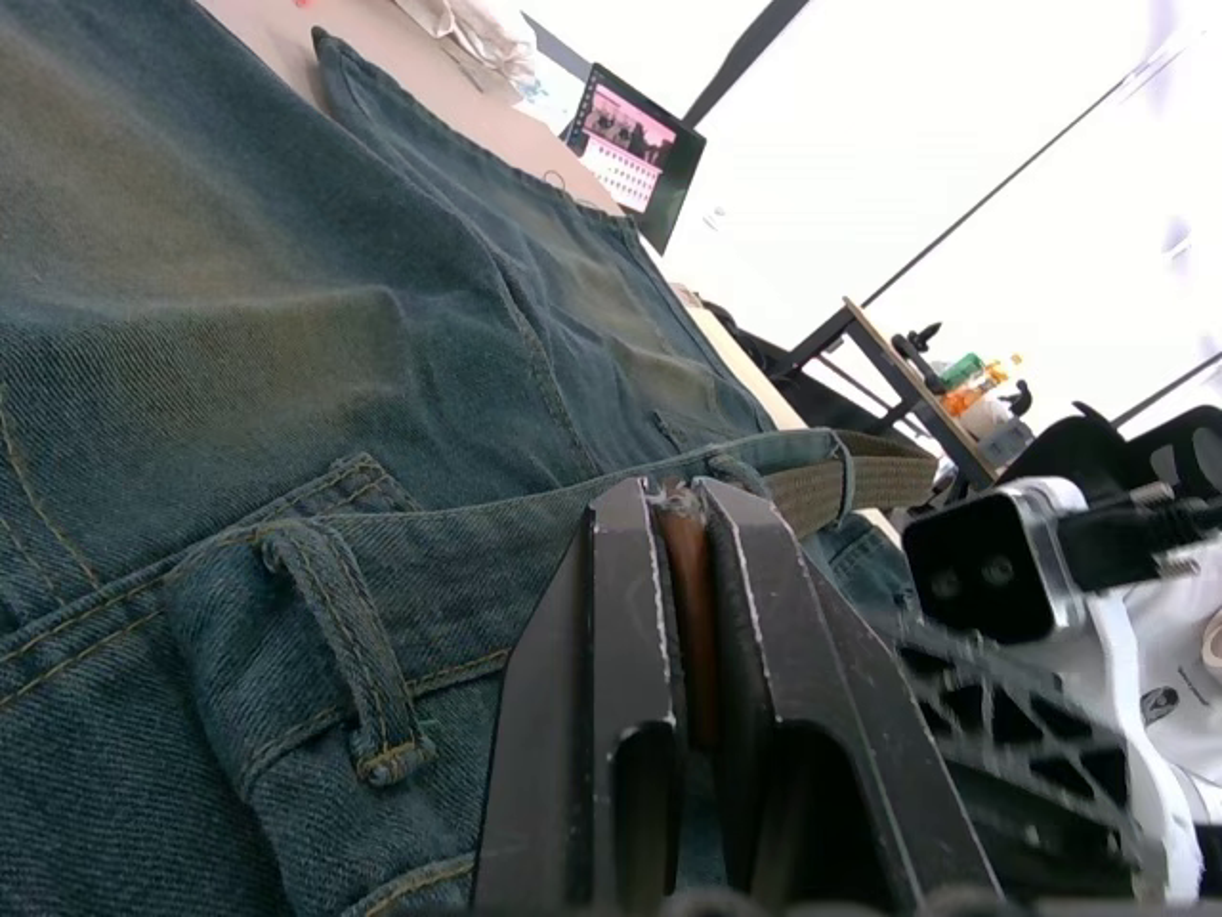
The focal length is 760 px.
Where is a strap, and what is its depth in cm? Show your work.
Position in the image: (884, 472)
Opposite edges: (839, 432), (861, 507)
Size in pixels = sqrt((861 - 839)^2 + (507 - 432)^2) = 78 px
Physical size: about 2.4 cm
Depth = focal length * physical size / size in pixels = 760 * 2.4 / 78 = 23.4 cm
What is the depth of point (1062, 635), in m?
0.192
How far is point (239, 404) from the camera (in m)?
0.171
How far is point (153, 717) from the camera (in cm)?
11.4
